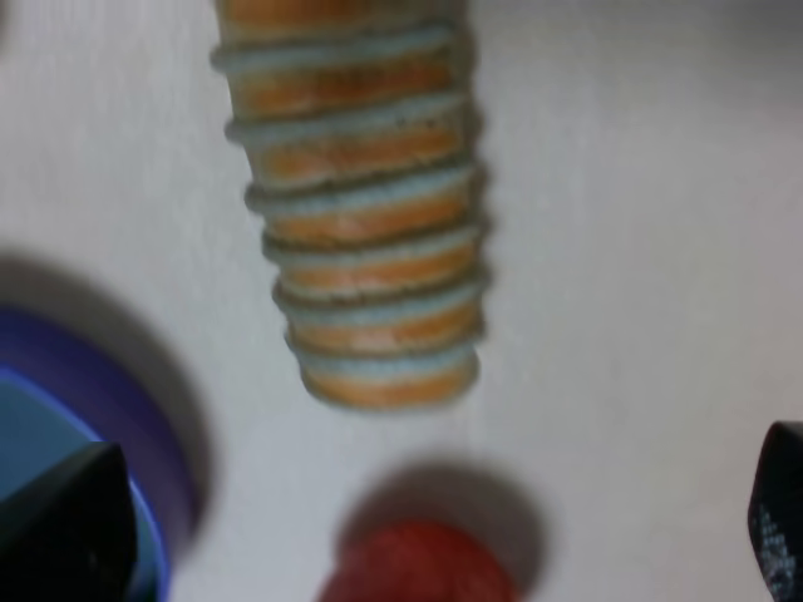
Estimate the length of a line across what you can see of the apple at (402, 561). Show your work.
Real span: about 5.5 cm
Edges: (339, 561), (498, 561)
Span in the image = 498 - 339 = 159 px
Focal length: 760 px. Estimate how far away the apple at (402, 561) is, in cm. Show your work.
Distance from the camera = focal length * real span / span in the image = 760 * 5.5 / 159 = 26.3 cm
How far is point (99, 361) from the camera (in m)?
0.252
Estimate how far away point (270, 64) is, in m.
0.186
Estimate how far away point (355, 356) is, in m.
0.211
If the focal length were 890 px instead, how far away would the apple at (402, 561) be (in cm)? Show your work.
Distance from the camera = focal length * real span / span in the image = 890 * 5.5 / 159 = 30.8 cm
